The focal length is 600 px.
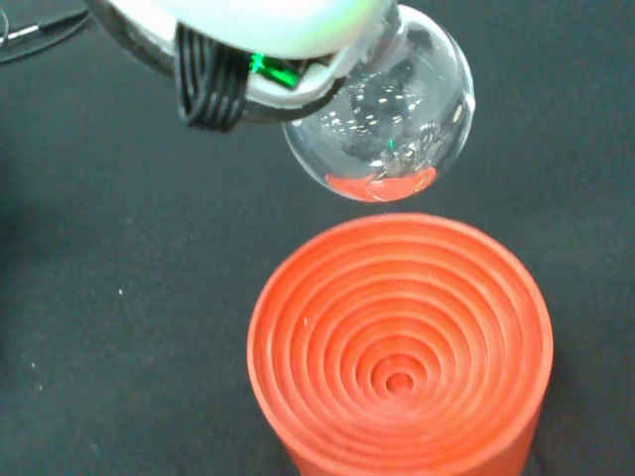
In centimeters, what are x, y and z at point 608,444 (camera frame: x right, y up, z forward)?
(10.0, -7.1, 21.2)

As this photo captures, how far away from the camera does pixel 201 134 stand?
0.36 meters

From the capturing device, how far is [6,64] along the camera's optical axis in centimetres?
44.5

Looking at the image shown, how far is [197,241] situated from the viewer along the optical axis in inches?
11.93

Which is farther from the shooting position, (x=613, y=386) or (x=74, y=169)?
(x=74, y=169)

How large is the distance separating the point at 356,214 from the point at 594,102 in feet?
0.47

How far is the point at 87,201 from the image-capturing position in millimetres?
335

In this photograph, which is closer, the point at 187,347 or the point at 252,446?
the point at 252,446

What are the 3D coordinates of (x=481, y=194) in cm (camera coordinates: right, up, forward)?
(7.8, 2.1, 29.5)

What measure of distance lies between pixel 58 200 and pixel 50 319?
83 millimetres

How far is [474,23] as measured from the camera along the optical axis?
389 mm

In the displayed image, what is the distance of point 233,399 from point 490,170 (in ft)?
0.55

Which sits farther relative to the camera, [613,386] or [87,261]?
[87,261]

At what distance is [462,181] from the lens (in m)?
0.30

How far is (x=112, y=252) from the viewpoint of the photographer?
0.31 m

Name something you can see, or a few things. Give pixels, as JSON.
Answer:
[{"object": "clear round-bottom flask", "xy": [382, 128]}, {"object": "red ribbed stand", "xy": [403, 343]}]

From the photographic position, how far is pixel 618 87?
0.33 metres

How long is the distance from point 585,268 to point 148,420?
19.2 centimetres
